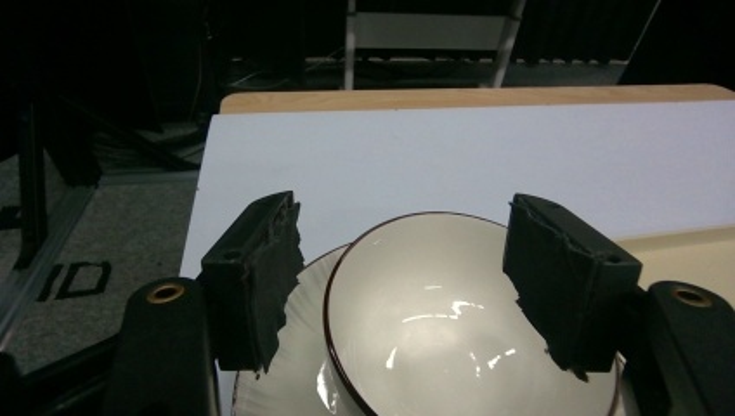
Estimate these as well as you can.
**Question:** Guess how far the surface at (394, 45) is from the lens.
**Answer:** Around 1.698 m.

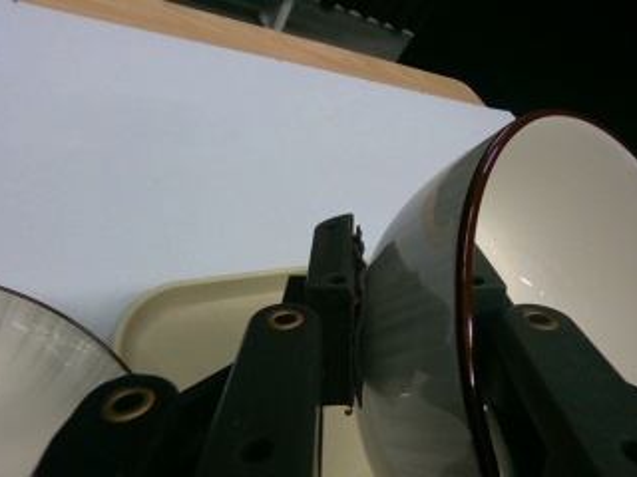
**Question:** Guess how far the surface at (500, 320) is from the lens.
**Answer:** Around 0.071 m.

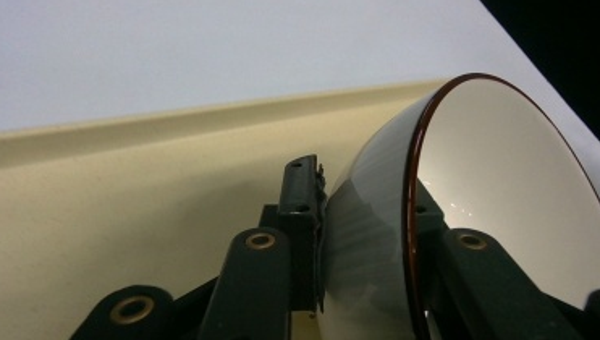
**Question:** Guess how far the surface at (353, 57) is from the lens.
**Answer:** Around 0.267 m.

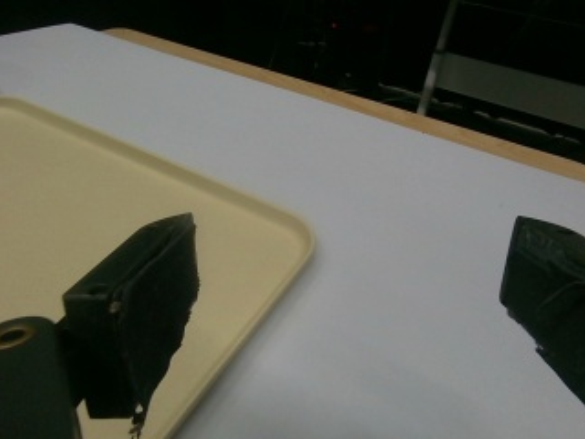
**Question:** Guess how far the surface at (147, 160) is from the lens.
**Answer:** Around 0.348 m.

